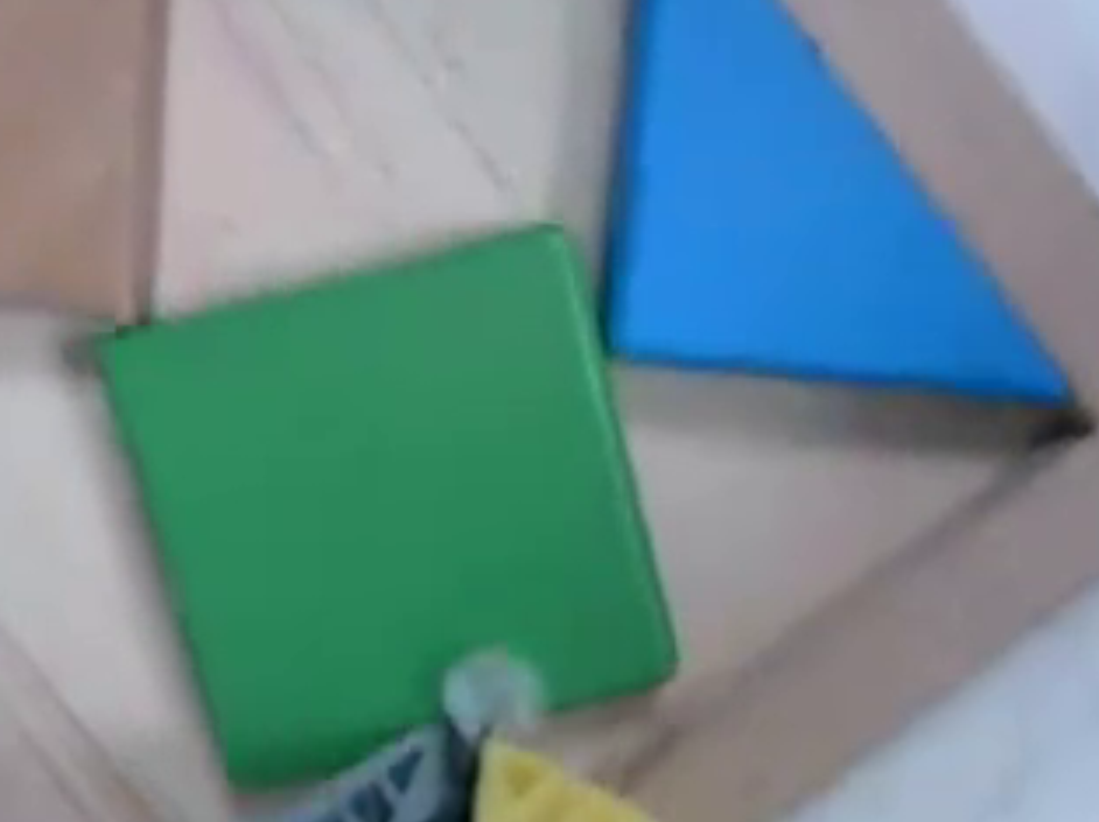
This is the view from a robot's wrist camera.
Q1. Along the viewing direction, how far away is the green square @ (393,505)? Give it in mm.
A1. approximately 121 millimeters

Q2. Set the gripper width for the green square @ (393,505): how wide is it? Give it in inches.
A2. approximately 1.5 inches

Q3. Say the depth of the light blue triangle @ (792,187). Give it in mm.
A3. approximately 112 millimeters

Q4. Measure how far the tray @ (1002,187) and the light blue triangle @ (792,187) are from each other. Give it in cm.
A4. approximately 1.5 centimeters

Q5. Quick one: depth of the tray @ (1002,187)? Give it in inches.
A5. approximately 4.5 inches

